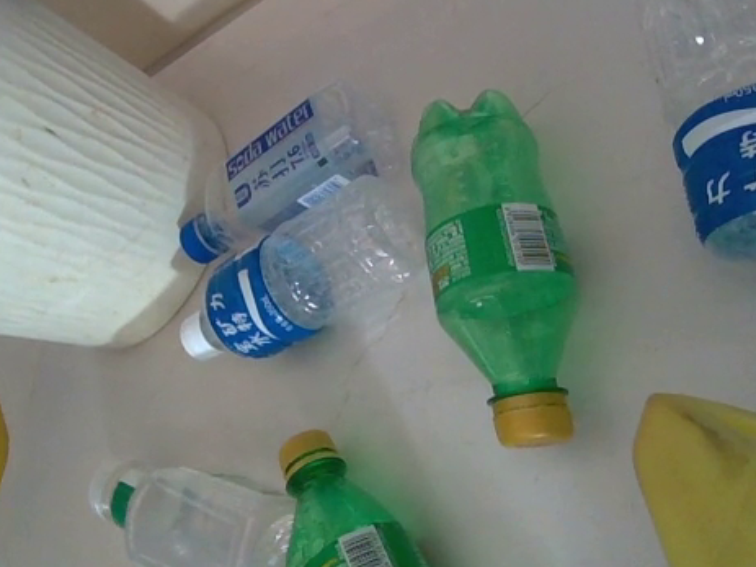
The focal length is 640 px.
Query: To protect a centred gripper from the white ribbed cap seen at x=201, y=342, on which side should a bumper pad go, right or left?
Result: left
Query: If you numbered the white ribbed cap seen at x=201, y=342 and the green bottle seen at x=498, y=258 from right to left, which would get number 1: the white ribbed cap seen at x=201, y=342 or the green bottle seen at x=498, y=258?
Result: the green bottle
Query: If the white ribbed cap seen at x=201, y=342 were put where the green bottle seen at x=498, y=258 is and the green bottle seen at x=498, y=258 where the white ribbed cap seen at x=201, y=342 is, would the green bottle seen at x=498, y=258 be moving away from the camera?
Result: yes
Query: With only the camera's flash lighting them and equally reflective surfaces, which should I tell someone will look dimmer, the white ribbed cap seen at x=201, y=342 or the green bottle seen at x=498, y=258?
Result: the white ribbed cap
